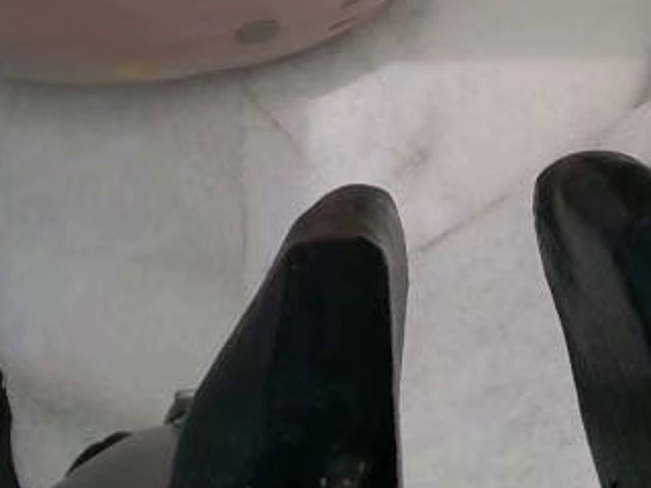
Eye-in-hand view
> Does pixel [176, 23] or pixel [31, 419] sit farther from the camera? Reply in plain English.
The more distant is pixel [31, 419].
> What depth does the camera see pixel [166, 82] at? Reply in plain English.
Its depth is about 66.2 centimeters.
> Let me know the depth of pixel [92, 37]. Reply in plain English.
I'd say 48.6 centimeters.
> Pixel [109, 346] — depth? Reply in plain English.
About 66.9 centimeters.
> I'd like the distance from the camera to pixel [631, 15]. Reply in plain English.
I'd say 62.9 centimeters.
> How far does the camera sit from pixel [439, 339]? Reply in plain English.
Pixel [439, 339] sits about 64.1 centimeters away.
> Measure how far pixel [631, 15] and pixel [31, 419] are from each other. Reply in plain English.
approx 57.8 centimeters
